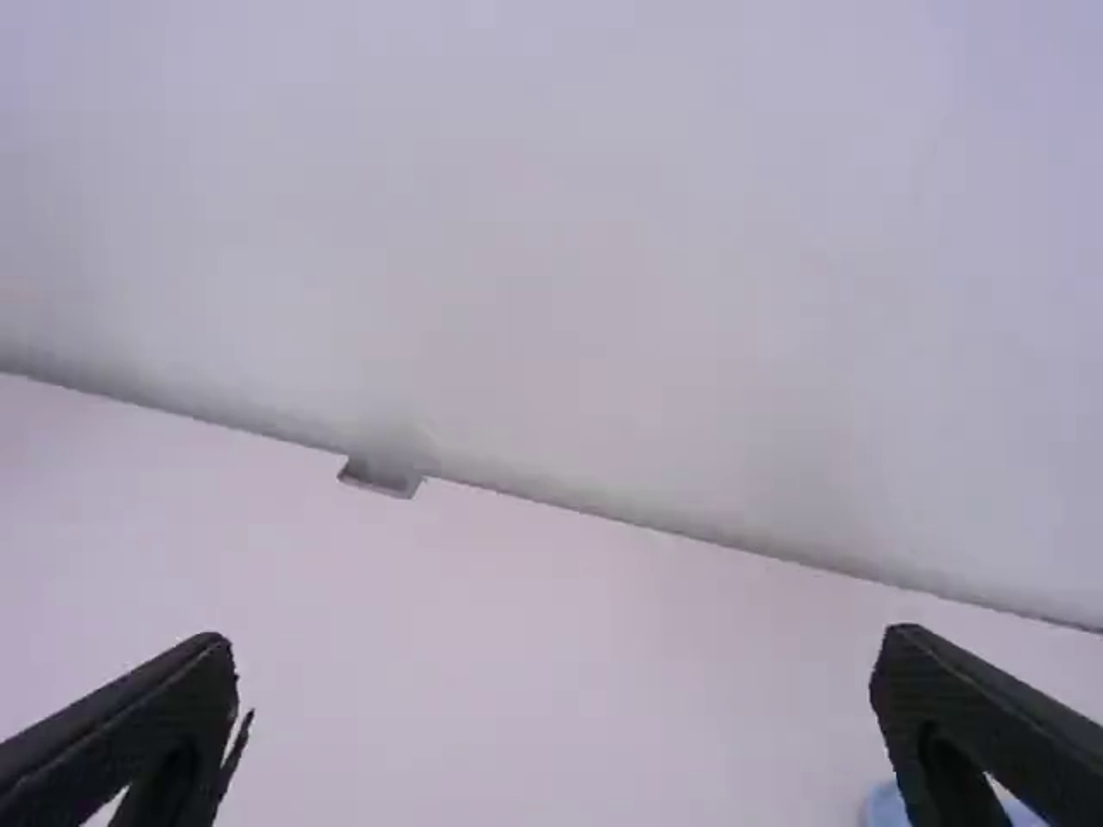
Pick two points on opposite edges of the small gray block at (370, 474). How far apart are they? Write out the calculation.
Real size ≈ 6.5 cm
Edges: (343, 467), (416, 488)
Size in pixels = √((416 - 343)² + (488 - 467)²) = 76 px
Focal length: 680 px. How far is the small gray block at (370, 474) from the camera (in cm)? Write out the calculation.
Depth = focal length × real size / size in pixels = 680 × 6.5 / 76 = 58.2 cm
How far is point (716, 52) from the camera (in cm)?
35.7
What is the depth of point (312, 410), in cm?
58.0
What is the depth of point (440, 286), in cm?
48.0
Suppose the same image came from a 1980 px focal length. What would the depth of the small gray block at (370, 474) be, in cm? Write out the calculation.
Depth = focal length × real size / size in pixels = 1980 × 6.5 / 76 = 169.3 cm
